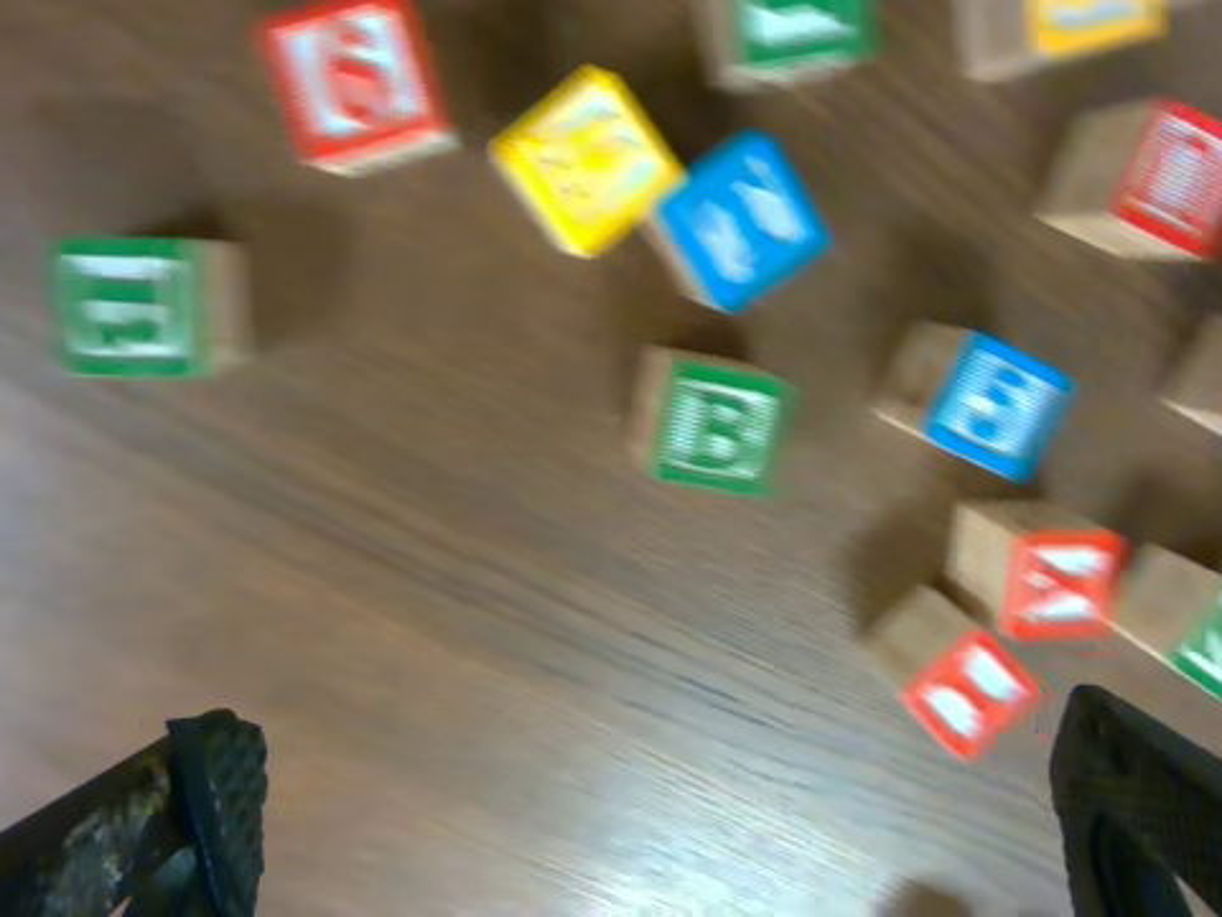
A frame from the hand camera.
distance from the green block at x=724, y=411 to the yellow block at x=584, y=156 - 68 mm.
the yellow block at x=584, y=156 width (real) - 32 mm.
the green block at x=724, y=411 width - 31 mm.
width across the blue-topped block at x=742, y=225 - 33 mm.
